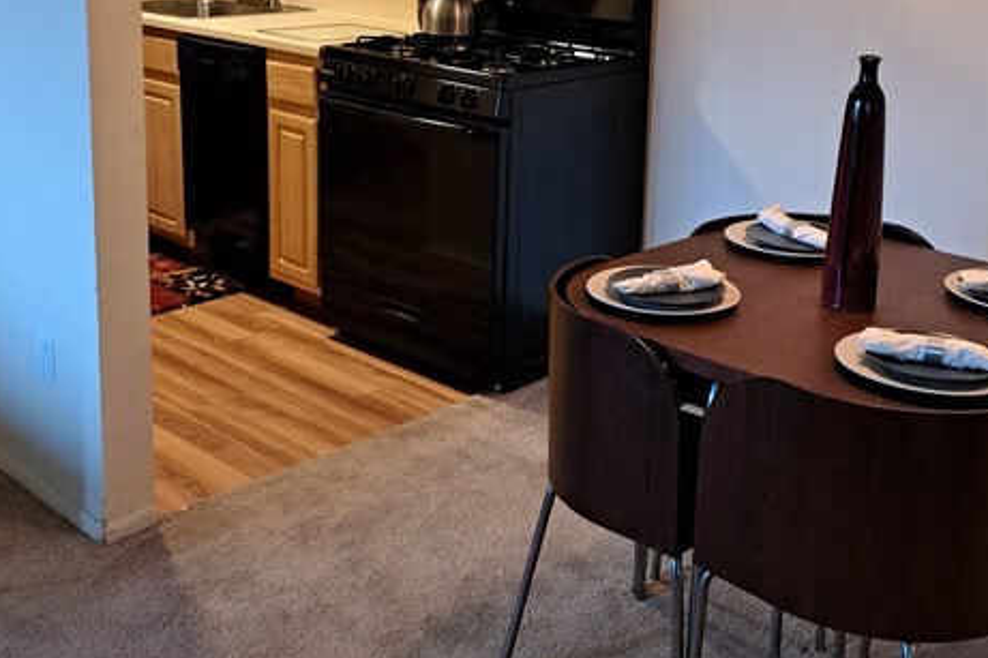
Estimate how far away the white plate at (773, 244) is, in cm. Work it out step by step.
Edge pixels: (728, 224), (818, 263)
Physical span ≈ 19.5 cm
Apparent span = √((818 - 728)² + (263 - 224)²) = 98 px
Focal length ≈ 1300 px
Distance from the camera = focal length × physical span / apparent span = 1300 × 19.5 / 98 = 258.7 cm
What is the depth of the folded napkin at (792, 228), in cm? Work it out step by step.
Edge pixels: (758, 212), (826, 247)
Physical span ≈ 15.2 cm
Apparent span = √((826 - 758)² + (247 - 212)²) = 76 px
Distance from the camera = focal length × physical span / apparent span = 1300 × 15.2 / 76 = 260.0 cm
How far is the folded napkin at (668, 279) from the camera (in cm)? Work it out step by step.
Edge pixels: (614, 291), (723, 275)
Physical span ≈ 19.1 cm
Apparent span = √((723 - 614)² + (291 - 275)²) = 110 px
Distance from the camera = focal length × physical span / apparent span = 1300 × 19.1 / 110 = 225.7 cm
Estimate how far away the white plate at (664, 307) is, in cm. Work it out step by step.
Edge pixels: (584, 286), (738, 307)
Physical span ≈ 26.2 cm
Apparent span = √((738 - 584)² + (307 - 286)²) = 155 px
Distance from the camera = focal length × physical span / apparent span = 1300 × 26.2 / 155 = 219.7 cm
